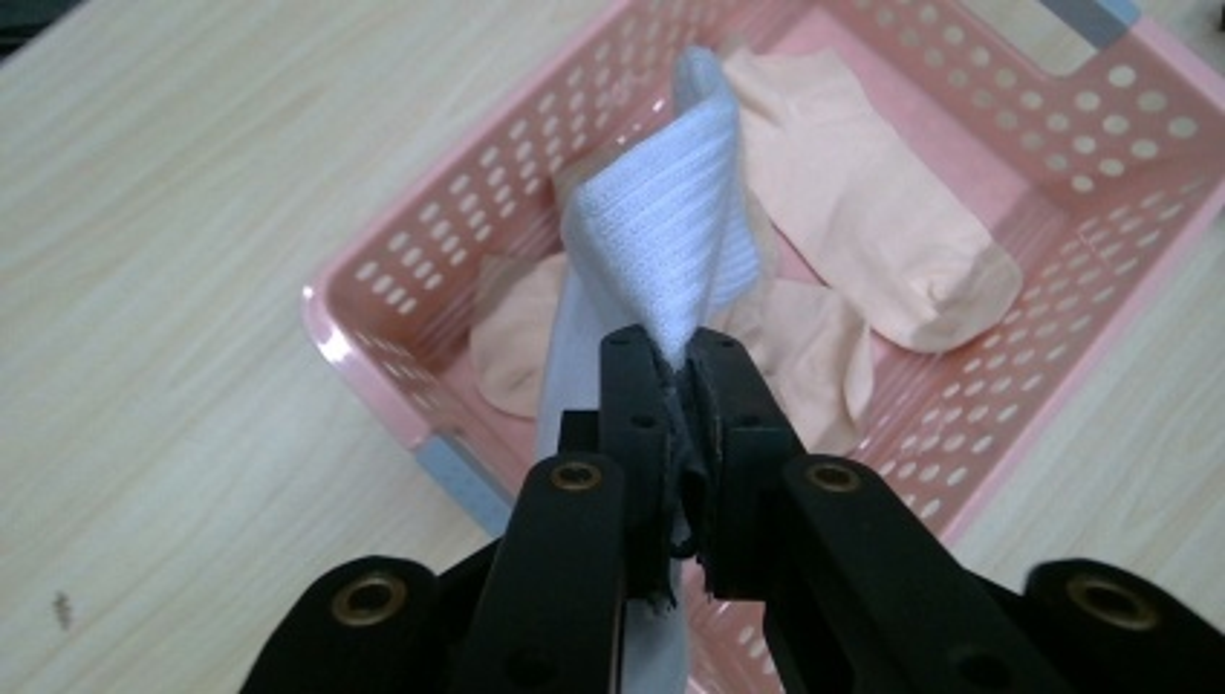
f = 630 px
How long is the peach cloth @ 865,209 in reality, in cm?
17.4
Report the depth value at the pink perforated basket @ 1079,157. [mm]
283
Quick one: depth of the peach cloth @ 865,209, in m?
0.302
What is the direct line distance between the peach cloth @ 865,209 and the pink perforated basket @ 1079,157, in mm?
94
